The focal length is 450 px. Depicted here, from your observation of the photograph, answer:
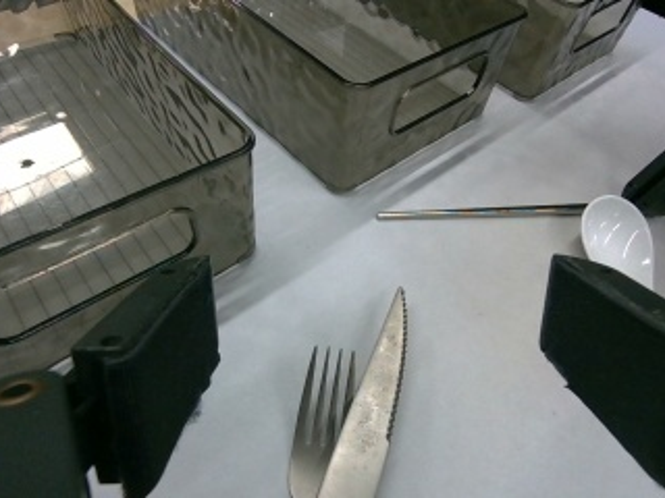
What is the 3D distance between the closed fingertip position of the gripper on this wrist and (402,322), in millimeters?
98

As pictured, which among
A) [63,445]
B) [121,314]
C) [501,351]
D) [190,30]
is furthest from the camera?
[190,30]

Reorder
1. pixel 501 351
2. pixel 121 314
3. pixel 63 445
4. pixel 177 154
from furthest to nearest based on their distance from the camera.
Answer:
pixel 177 154 > pixel 501 351 > pixel 121 314 > pixel 63 445

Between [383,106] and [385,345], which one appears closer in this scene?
[385,345]

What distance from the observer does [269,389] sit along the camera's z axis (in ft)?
0.66

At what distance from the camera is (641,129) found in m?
0.34

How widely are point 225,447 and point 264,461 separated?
0.68 inches

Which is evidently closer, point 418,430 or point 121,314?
point 121,314

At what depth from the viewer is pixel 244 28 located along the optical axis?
25.6 cm

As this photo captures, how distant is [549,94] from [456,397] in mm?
278

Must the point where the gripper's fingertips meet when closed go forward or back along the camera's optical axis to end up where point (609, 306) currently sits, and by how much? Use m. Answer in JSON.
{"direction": "back", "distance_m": 0.037}

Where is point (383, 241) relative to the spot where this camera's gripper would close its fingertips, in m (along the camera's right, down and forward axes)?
(0.016, -0.012, 0.142)

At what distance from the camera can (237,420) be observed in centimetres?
19.1

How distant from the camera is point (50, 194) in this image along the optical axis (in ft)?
0.83

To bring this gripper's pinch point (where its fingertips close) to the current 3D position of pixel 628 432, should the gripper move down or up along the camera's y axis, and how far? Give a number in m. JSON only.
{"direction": "down", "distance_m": 0.023}

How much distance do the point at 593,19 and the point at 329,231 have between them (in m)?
0.27

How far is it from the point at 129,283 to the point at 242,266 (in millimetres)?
61

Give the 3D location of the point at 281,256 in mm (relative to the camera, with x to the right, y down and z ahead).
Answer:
(-27, 4, 243)

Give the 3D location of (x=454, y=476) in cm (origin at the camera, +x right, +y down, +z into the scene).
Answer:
(5.0, 9.4, 18.4)

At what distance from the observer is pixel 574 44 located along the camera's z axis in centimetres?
33.6

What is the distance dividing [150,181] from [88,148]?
49mm

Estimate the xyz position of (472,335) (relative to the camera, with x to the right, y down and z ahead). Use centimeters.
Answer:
(7.1, 4.3, 22.4)

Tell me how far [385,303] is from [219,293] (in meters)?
0.08

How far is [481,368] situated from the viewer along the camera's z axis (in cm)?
21.4

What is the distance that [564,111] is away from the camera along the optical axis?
35.0 centimetres

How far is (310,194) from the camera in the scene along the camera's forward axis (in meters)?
0.27

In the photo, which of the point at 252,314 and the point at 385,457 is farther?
the point at 252,314
